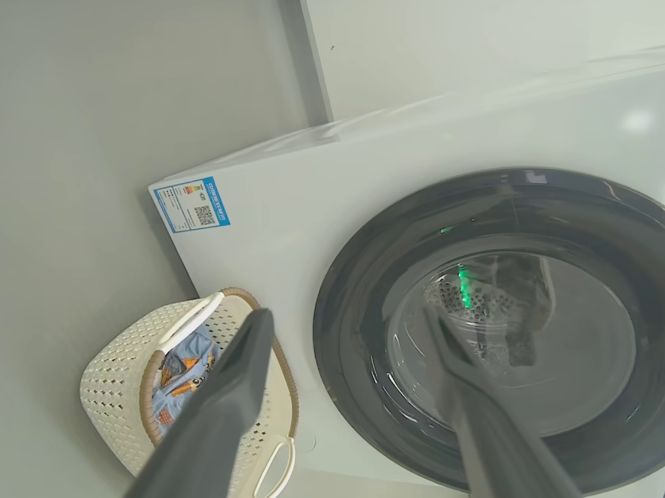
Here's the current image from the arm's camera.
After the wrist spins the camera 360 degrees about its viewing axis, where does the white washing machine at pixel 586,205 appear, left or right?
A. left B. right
B
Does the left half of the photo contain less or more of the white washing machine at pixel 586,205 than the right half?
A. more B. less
B
